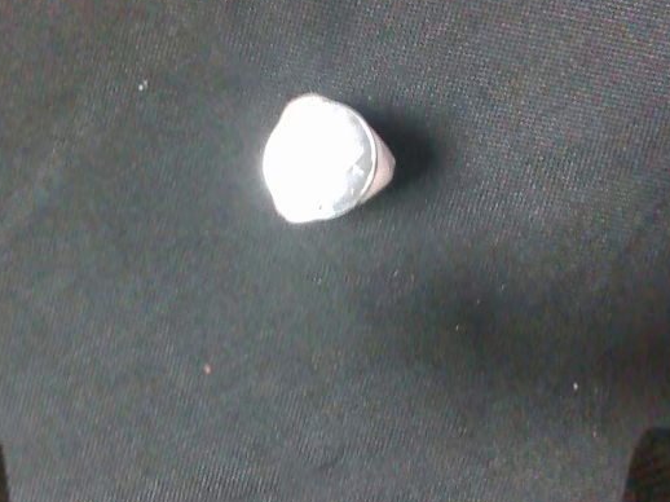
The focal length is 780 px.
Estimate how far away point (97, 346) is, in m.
0.330
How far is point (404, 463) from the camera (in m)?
0.324
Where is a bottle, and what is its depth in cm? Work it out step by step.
Pixel: (318, 159)
Endpoints: (271, 199), (365, 122)
Apparent size = sqrt((365 - 271)^2 + (199 - 122)^2) = 122 px
Actual size ≈ 3.7 cm
Distance from the camera = focal length * actual size / apparent size = 780 * 3.7 / 122 = 23.7 cm
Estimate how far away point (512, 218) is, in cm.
30.8
